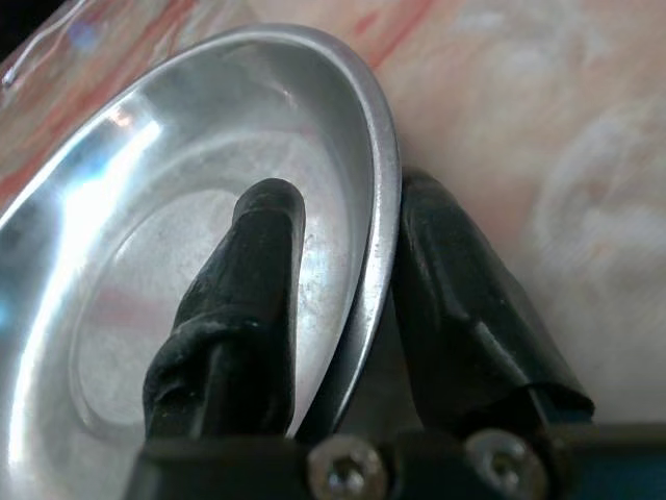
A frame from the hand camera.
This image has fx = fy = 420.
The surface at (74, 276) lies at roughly 0.190m from the camera.
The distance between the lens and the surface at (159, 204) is 0.187m.
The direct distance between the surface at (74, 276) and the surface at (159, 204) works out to 0.052m.
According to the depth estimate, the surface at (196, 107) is 0.179m from the camera.
